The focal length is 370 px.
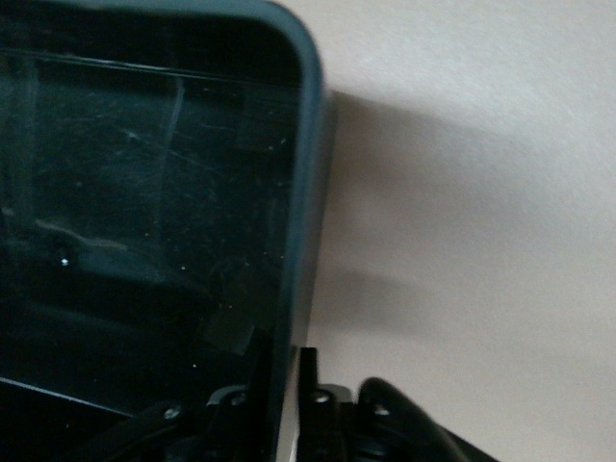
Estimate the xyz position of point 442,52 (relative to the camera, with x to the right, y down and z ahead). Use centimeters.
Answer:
(5.6, -7.6, 15.7)

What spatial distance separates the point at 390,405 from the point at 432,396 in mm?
114

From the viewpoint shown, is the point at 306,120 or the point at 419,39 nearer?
the point at 306,120

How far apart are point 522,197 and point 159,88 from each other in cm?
18.4

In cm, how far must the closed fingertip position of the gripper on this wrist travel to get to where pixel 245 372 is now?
6.8

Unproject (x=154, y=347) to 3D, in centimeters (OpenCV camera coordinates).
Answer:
(-9.7, 7.2, 23.0)

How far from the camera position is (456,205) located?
0.173 metres

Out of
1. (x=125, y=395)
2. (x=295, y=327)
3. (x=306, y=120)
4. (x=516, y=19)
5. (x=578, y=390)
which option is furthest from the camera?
(x=125, y=395)

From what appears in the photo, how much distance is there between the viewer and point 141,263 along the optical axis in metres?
0.219

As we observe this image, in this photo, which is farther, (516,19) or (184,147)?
(184,147)

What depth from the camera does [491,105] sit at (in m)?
0.159

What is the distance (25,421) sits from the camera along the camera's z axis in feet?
0.749

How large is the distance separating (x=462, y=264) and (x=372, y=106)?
8.7 cm

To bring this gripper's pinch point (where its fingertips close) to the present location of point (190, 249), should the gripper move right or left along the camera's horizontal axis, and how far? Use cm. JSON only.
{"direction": "left", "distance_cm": 5.7}

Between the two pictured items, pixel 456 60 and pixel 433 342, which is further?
pixel 433 342

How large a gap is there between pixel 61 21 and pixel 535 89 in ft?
0.668

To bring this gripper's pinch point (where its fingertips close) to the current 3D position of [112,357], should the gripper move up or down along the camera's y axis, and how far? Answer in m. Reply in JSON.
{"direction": "down", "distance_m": 0.020}

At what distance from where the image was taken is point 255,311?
212 mm

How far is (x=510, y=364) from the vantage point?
0.627ft

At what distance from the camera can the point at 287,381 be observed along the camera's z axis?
11.2cm

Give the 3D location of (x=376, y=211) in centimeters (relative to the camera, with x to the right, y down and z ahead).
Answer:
(3.2, -1.0, 18.2)

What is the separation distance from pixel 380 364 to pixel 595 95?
0.526ft

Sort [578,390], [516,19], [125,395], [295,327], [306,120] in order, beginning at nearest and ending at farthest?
[306,120] → [295,327] → [516,19] → [578,390] → [125,395]

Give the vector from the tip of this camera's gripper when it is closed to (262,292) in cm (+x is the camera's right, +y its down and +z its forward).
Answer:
(-1.6, -2.6, 4.5)

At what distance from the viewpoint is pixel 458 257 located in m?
0.180

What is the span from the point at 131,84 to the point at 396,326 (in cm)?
18.8

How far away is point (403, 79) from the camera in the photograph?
0.535 ft
